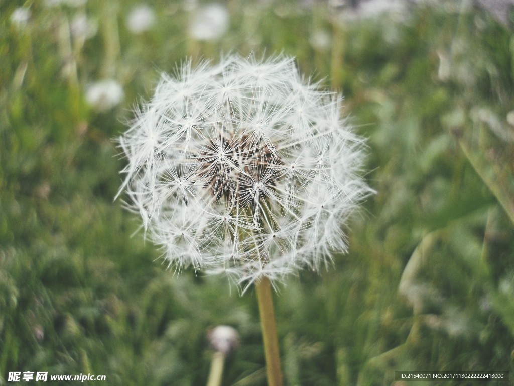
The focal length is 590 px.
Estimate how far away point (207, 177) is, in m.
0.105
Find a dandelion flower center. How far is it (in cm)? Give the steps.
Location: (238, 168)
Edge pixels: (199, 171), (280, 165)
Span in pixels = sqrt((280 - 199)^2 + (171 - 165)^2) = 81 px
Actual span ≈ 1.4 cm
Distance from the camera = focal length * actual span / span in pixels = 590 * 1.4 / 81 = 10.2 cm
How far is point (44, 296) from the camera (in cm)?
14.3
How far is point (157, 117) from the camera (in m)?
0.115
